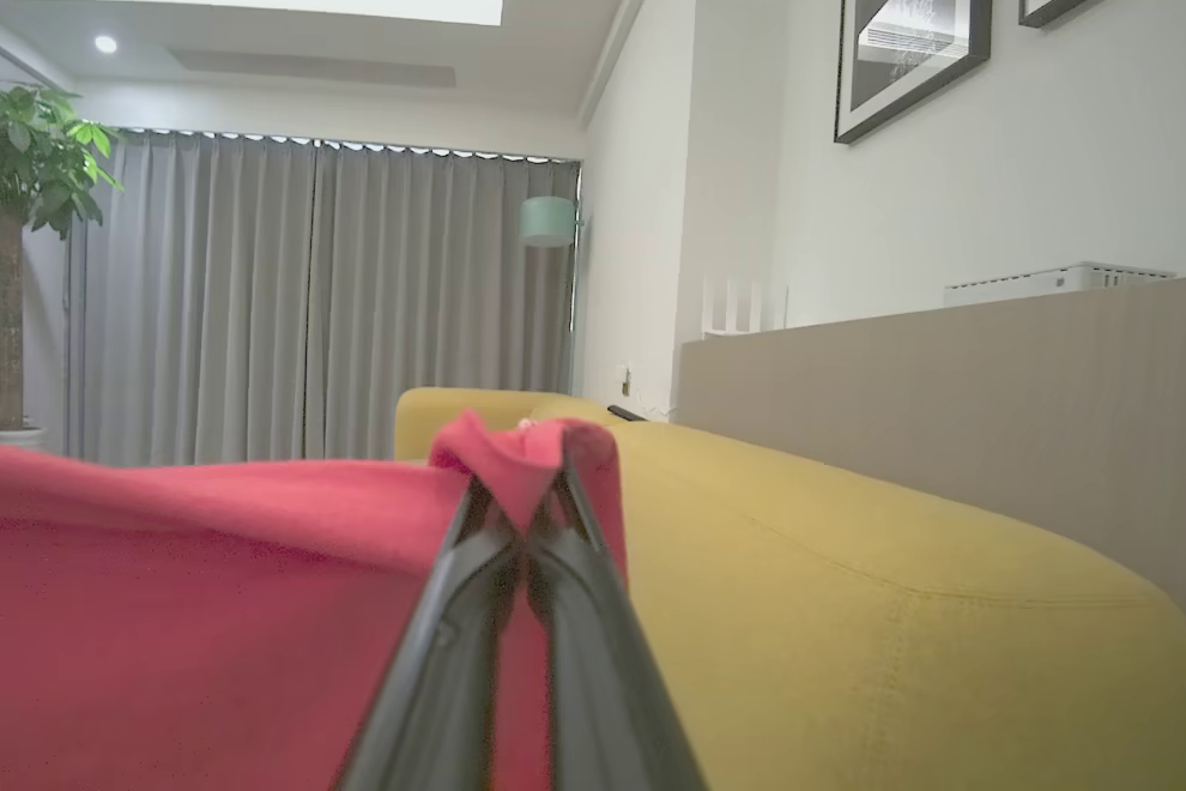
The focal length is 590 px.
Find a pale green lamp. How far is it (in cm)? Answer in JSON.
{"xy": [548, 222], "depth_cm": 290.5}
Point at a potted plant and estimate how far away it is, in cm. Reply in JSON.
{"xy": [8, 169], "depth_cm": 246.5}
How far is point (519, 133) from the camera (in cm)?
341.0
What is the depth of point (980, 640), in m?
0.373
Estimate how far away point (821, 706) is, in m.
0.412
